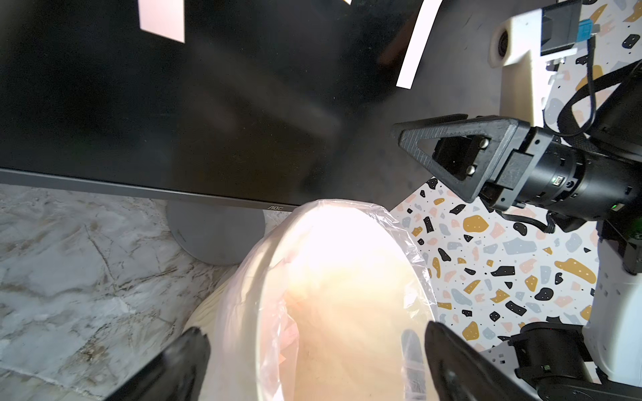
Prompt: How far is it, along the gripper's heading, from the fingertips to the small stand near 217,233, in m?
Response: Approximately 0.316 m

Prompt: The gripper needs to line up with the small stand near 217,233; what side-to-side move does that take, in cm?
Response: Left 20.0 cm

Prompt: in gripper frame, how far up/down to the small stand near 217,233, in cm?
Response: Down 15.8 cm

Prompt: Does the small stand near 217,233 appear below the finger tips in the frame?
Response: No

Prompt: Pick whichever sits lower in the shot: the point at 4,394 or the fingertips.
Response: The point at 4,394

